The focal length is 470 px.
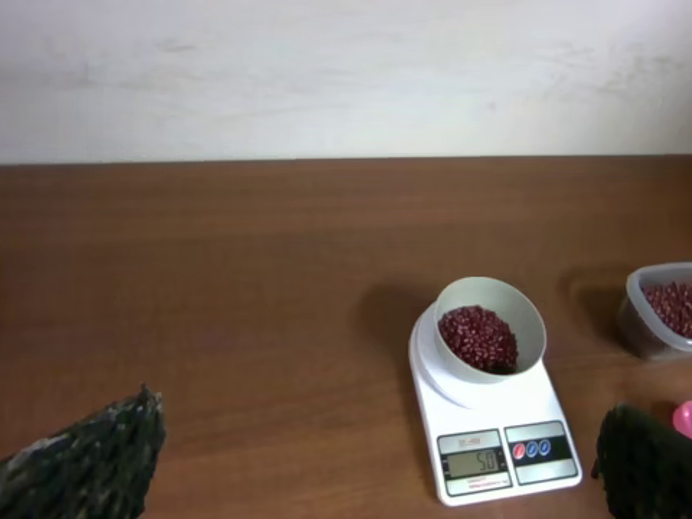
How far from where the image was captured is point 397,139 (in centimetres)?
73.6

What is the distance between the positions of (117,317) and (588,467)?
0.532 m

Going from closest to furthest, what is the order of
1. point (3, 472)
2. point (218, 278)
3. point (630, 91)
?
point (3, 472), point (218, 278), point (630, 91)

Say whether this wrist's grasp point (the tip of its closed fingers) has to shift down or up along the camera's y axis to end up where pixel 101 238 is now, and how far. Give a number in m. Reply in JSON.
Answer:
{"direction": "up", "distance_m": 0.059}

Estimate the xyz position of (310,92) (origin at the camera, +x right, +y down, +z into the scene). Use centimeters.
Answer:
(-4.7, -22.9, 65.2)

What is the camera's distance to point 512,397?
1.587 feet

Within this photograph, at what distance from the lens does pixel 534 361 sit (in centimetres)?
45.5

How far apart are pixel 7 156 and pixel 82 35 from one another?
213 millimetres

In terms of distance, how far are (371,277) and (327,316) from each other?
0.082 metres

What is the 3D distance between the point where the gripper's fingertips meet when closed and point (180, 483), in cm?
40.8

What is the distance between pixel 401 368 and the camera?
525 mm

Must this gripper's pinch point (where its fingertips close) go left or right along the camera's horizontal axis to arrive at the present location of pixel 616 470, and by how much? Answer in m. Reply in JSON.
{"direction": "right", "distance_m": 0.046}

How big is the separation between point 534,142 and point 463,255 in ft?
0.979

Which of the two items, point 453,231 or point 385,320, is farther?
point 453,231

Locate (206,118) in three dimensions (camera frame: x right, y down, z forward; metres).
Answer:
(-0.188, -0.192, 0.659)

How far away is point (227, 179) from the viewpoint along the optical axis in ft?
2.259

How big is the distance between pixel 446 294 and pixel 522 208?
0.307 metres

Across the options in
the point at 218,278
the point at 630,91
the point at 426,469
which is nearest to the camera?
the point at 426,469

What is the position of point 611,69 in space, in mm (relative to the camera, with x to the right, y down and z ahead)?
(420, -300, 699)

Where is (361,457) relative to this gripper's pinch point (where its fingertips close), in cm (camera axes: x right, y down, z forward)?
(0.8, 16.1, 36.5)

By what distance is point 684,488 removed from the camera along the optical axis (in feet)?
0.225

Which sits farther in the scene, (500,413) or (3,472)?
(500,413)

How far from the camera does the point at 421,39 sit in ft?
2.020

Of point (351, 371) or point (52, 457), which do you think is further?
point (351, 371)

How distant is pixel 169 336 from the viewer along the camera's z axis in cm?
52.5

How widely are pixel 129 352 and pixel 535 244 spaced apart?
1.791 feet

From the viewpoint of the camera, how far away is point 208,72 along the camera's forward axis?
609mm
